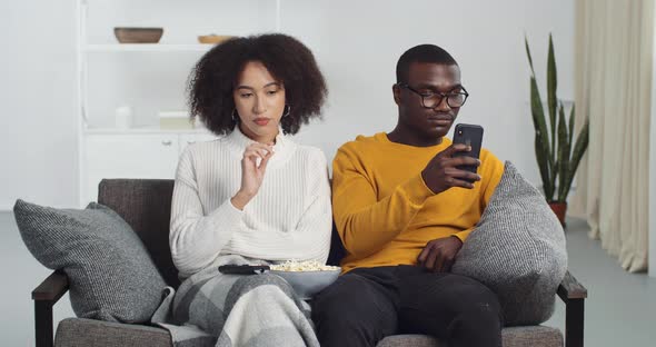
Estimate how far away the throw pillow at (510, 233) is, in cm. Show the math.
Edges: (505, 161), (536, 325)
Real size ≈ 36.7 cm
Size in the image = √((536 - 505)² + (325 - 161)²) = 167 px
Focal length ≈ 1030 px
Distance from the camera = focal length · real size / size in the image = 1030 · 36.7 / 167 = 226.4 cm
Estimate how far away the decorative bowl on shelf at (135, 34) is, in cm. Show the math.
Edges: (114, 35), (163, 35)
Real size ≈ 29.8 cm
Size in the image = 163 - 114 = 49 px
Distance from the camera = focal length · real size / size in the image = 1030 · 29.8 / 49 = 626.4 cm
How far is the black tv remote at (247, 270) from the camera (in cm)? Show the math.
Edges: (218, 269), (270, 269)
Real size ≈ 11.5 cm
Size in the image = 270 - 218 = 52 px
Distance from the camera = focal length · real size / size in the image = 1030 · 11.5 / 52 = 227.8 cm
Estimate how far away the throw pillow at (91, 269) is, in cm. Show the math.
Edges: (16, 201), (151, 318)
Real size ≈ 39.3 cm
Size in the image = √((151 - 16)² + (318 - 201)²) = 179 px
Distance from the camera = focal length · real size / size in the image = 1030 · 39.3 / 179 = 226.1 cm
